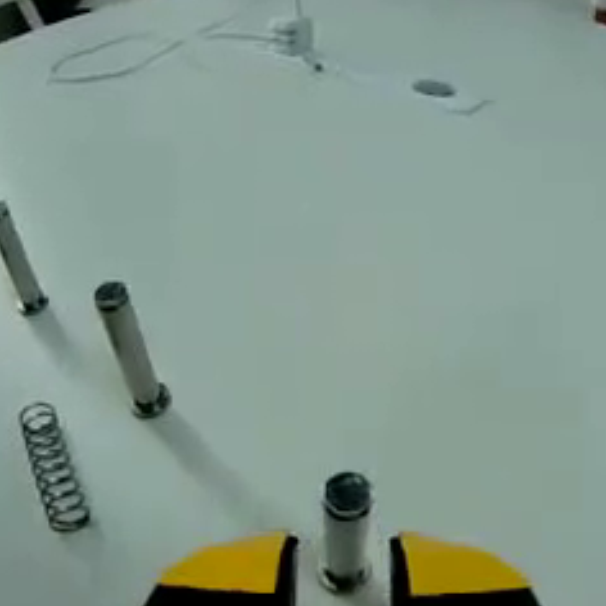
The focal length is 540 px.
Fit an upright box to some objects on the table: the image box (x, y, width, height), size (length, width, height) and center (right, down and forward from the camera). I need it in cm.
1. metal pin: [318, 472, 54, 121], [1.3, 1.2, 5.9], [1.1, 6.5, 13.3] cm
2. metal pin: [95, 280, 77, 139], [1.3, 1.0, 5.8], [-6.0, 2.0, 18.5] cm

